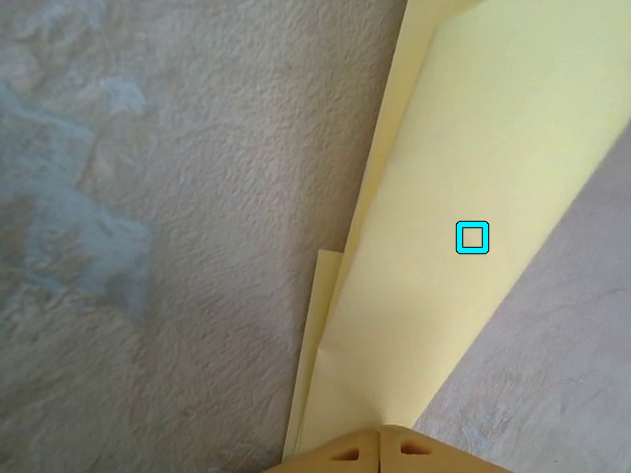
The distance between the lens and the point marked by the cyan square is 8.8 centimetres.
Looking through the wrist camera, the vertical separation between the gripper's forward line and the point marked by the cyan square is 4.1 centimetres up.
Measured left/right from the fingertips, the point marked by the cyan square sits 1.8 centimetres to the right.
